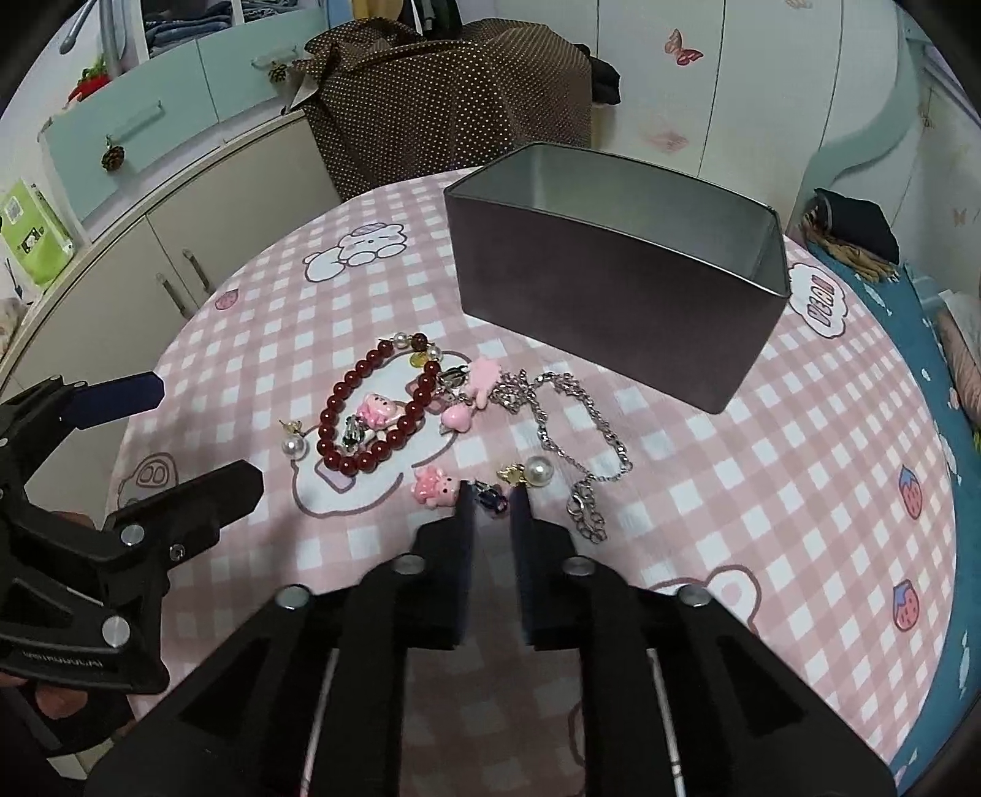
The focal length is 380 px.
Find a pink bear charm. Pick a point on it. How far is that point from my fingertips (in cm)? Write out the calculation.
Where the fingertips would meet: pixel (493, 503), depth ≈ 12.9 cm
Pink bear charm: pixel (434, 488), depth ≈ 13.7 cm
Ahead = object depth - fingertip depth = 13.7 - 12.9 = 0.8 cm
Right of the fingertips ≈ -2.2 cm
Down from the fingertips ≈ -0.3 cm
Straight-line distance = sqrt(ahead^2 + right^2 + down^2) = sqrt(0.8^2 + (-2.2)^2 + (-0.3)^2) = 2.4 cm
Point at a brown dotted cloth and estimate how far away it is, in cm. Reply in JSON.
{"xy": [400, 106], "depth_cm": 55.6}
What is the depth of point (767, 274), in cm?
13.0
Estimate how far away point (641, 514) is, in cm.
12.6
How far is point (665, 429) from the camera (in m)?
0.145
